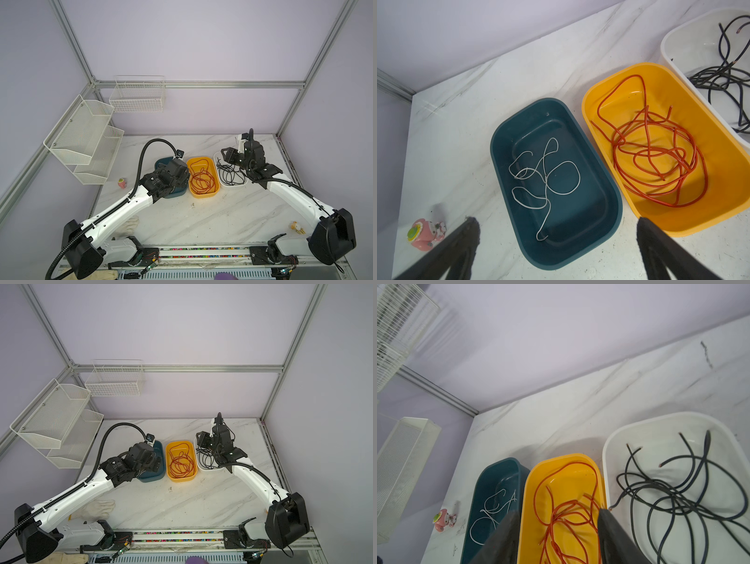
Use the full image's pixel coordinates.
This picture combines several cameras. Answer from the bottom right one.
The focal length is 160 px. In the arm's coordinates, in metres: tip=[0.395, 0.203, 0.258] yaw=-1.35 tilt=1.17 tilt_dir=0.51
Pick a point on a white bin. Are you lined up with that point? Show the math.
White bin: pixel (606, 447)
Spot straight below the gripper: (638, 535)
Gap right in the picture: about -0.006 m
Gap up in the picture: about 0.115 m
Picture right, in the arm's axes = (cos(yaw), sin(yaw)) = (cos(-1.35), sin(-1.35)) = (0.219, -0.976)
Picture up, in the arm's axes = (-sin(yaw), cos(yaw)) = (0.976, 0.219)
Move = gap right * picture right + gap up * picture up = -0.006 * (0.219, -0.976) + 0.115 * (0.976, 0.219) = (0.111, 0.031) m
New position = tip + move = (0.395, 0.203) + (0.111, 0.031) = (0.506, 0.234) m
Length of the move = sqrt(0.111^2 + 0.031^2) = 0.115 m
Lined up (within 0.02 m)? 0.115 >= 0.02, so no
